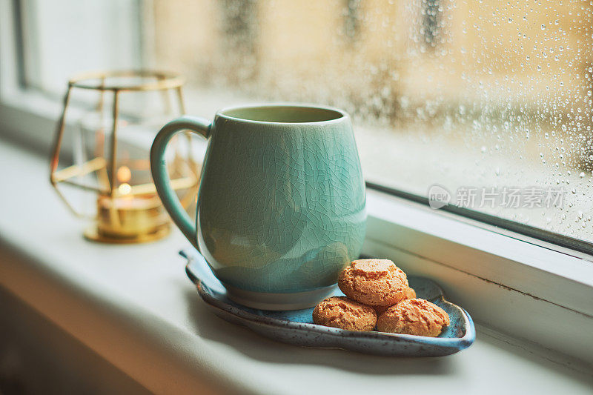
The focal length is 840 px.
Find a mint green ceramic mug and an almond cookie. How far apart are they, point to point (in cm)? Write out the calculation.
Mint green ceramic mug: at (272, 200), depth ≈ 45.7 cm
Almond cookie: at (413, 319), depth ≈ 45.1 cm
Offset in the image plane ≈ 10.0 cm
Depth offset = 45.7 - 45.1 = 0.6 cm
Total distance = √(offset in the image plane² + depth offset²) = √(10.0² + 0.6²) = 10.0 cm
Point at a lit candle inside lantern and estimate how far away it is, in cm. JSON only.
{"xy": [130, 210], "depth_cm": 61.1}
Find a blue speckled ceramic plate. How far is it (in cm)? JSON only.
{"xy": [327, 335], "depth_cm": 45.7}
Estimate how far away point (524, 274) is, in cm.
47.8
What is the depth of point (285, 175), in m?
0.456
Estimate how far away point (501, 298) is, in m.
0.491
